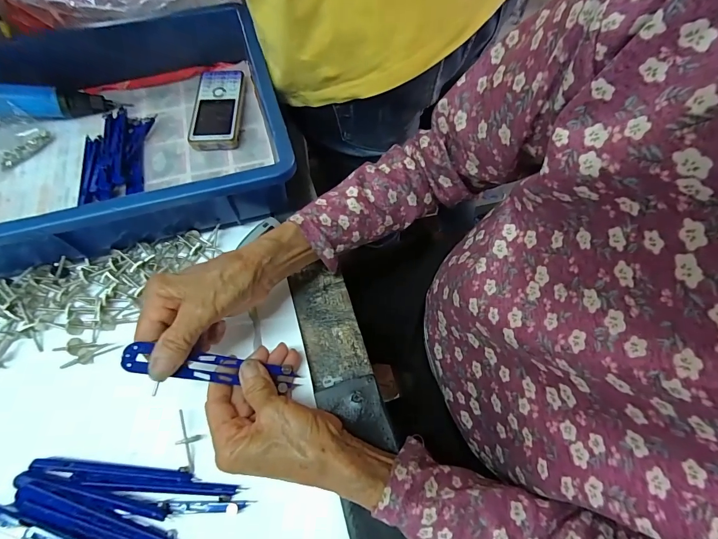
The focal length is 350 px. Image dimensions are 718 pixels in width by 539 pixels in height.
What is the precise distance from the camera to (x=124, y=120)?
43.2cm

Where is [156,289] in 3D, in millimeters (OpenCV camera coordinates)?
(-144, 14, 249)

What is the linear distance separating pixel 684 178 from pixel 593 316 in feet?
0.275

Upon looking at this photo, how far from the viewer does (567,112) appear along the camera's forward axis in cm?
18.9

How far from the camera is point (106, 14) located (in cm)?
41.2

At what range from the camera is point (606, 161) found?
0.556ft

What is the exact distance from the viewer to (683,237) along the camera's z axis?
0.510ft

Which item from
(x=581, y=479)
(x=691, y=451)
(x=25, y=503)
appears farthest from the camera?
(x=25, y=503)

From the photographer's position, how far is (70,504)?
0.251 m

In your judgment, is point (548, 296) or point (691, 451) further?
point (548, 296)

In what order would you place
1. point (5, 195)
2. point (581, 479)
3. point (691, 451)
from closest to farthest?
1. point (691, 451)
2. point (581, 479)
3. point (5, 195)

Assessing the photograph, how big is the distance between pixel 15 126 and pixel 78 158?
78mm

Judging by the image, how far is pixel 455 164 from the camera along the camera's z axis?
30.4 centimetres

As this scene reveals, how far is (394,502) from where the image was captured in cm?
21.6

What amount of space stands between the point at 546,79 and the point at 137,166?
41.6cm

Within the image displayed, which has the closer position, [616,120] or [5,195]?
[616,120]

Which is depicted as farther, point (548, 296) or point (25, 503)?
point (25, 503)

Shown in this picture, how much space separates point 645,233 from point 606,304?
43mm

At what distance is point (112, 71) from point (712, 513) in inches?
29.33

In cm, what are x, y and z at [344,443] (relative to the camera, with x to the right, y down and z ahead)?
(-1.0, 11.6, 23.4)

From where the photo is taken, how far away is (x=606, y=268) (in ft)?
0.635

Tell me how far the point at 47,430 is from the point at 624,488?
41.0 centimetres

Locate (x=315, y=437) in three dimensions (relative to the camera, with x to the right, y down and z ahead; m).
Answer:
(-0.028, 0.107, 0.225)
